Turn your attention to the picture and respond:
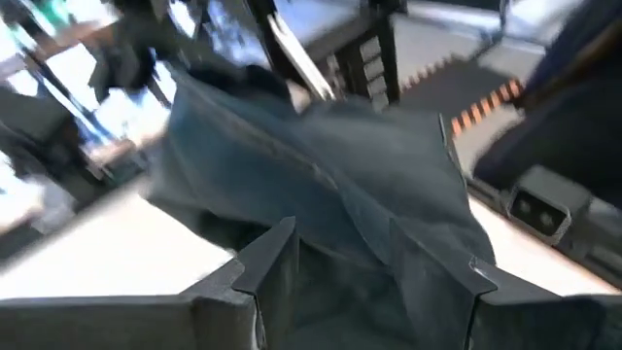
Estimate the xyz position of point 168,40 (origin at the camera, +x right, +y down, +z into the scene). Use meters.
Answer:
(-0.113, -0.107, 0.243)

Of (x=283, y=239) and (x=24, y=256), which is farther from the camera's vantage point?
(x=24, y=256)

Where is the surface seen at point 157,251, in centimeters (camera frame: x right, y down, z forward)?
(-19.6, 9.2, 39.4)

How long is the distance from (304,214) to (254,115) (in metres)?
0.082

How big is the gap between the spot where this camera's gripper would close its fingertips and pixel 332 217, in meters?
0.106

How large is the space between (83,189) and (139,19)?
13.57 inches

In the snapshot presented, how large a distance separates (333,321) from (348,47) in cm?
48.8

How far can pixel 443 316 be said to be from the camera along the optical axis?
0.070 m

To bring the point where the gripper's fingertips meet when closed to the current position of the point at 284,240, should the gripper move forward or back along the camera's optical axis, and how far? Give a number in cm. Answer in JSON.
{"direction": "back", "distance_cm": 2.5}

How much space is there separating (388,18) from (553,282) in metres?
0.519

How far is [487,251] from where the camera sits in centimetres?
21.3

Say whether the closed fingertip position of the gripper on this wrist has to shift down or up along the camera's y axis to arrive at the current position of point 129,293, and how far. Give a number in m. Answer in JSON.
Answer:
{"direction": "down", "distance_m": 0.114}

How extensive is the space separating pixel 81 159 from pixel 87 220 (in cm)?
9.7

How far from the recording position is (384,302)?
0.857 feet

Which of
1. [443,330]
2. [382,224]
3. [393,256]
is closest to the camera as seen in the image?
[443,330]

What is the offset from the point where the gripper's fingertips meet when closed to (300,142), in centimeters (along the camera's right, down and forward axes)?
(-1.9, -4.4, 11.3)

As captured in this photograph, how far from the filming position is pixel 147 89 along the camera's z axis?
0.272m

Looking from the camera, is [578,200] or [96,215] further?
[96,215]

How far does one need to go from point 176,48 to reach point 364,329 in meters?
0.270

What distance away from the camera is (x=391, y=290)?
0.867ft

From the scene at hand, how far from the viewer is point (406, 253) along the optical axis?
8.8cm

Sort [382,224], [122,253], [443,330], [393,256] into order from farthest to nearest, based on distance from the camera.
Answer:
[122,253] > [382,224] > [393,256] > [443,330]

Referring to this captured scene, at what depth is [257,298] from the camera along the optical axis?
0.194 ft

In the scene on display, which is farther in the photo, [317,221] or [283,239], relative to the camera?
[317,221]

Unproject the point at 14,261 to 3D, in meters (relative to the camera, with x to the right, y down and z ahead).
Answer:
(-0.450, 0.124, 0.468)

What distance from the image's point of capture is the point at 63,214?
1.600ft

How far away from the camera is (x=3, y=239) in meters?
0.494
